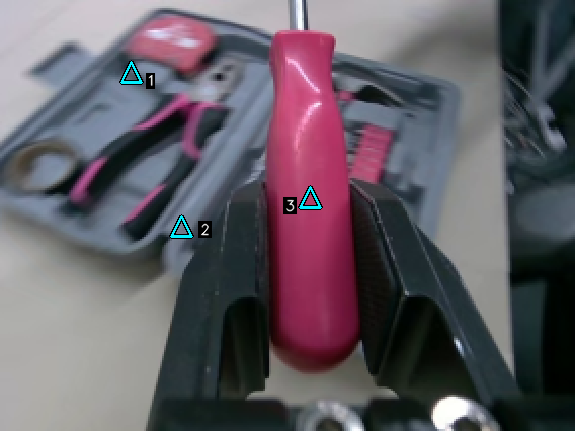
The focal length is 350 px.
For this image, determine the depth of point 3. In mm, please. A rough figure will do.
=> About 80 mm.
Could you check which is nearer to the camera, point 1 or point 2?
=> Point 2.
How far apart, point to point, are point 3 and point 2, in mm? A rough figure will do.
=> About 112 mm.
